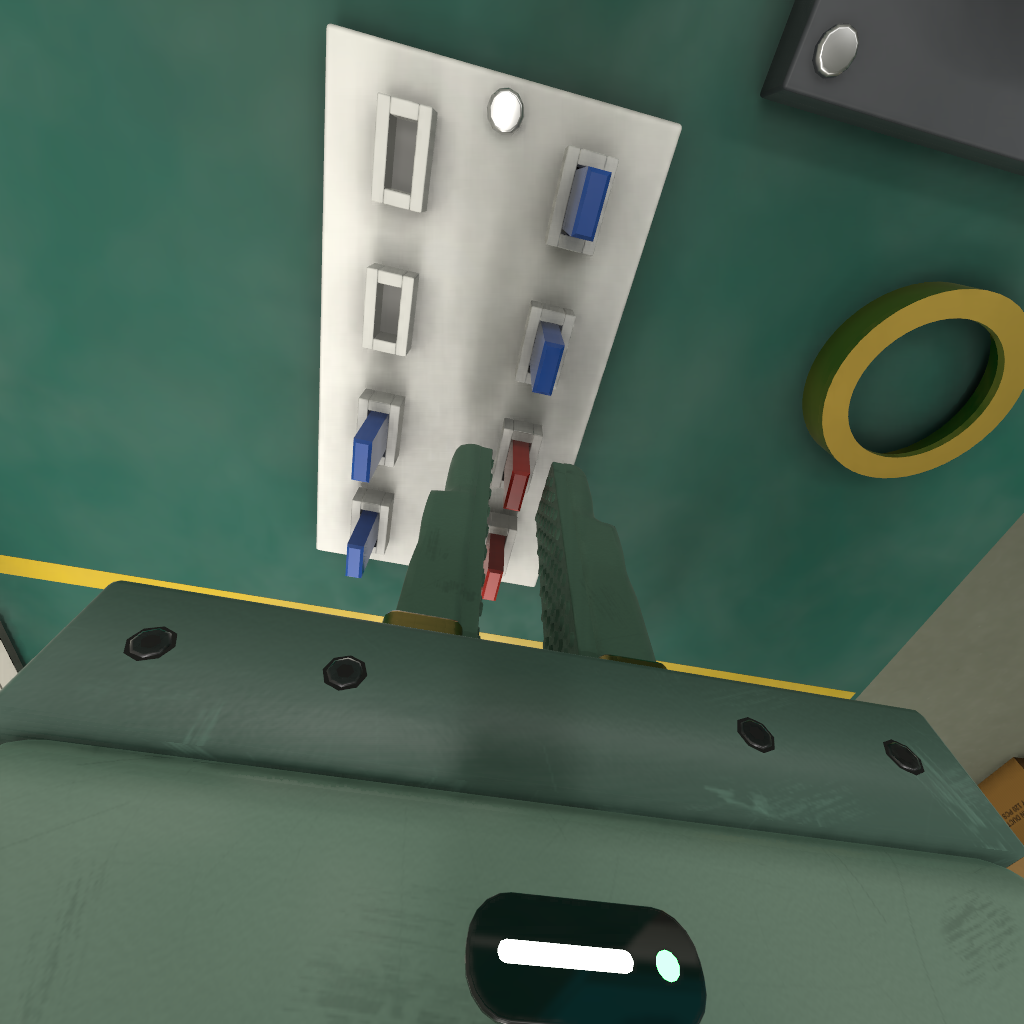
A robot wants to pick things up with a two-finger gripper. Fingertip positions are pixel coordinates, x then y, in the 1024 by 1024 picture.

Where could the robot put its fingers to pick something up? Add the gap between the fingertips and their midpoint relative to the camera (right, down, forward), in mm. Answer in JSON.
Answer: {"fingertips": [[330, 291], [456, 322]], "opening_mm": 36, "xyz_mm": [-33, -58, 144]}

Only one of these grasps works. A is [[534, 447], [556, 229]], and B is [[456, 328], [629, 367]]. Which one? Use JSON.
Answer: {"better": "B", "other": "blocked"}

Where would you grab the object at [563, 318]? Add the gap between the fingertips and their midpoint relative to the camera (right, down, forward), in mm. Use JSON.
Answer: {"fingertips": [[483, 333], [605, 361]], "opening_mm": 35, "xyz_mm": [9, -46, 144]}

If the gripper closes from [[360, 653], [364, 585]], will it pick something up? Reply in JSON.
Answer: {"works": false, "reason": "misses"}

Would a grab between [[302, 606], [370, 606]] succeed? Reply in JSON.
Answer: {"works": false, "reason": "misses"}

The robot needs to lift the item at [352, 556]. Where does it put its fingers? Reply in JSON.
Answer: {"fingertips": [[320, 512], [422, 529]]}

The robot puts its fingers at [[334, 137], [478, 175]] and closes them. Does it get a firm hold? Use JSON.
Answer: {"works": true}

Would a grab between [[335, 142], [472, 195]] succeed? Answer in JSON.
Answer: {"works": true}

